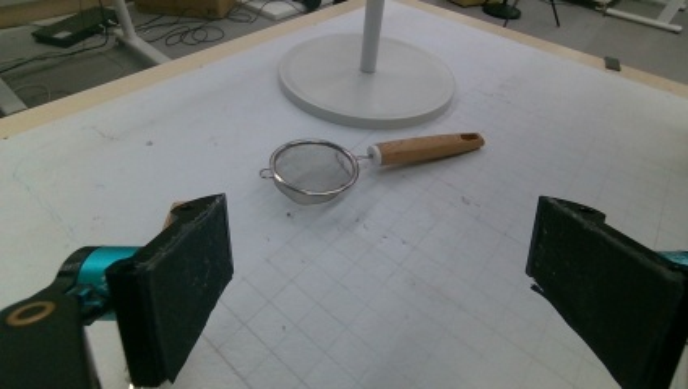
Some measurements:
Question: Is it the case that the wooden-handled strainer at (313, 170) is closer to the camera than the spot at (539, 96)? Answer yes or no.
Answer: Yes

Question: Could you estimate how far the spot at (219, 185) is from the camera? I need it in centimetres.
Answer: Approx. 28.8 cm

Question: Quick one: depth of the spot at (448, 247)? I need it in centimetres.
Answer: Approx. 26.1 cm

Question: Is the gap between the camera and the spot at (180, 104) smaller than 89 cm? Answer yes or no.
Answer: Yes

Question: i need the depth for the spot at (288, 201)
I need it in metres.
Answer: Approx. 0.281 m

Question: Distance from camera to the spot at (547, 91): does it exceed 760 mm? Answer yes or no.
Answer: No

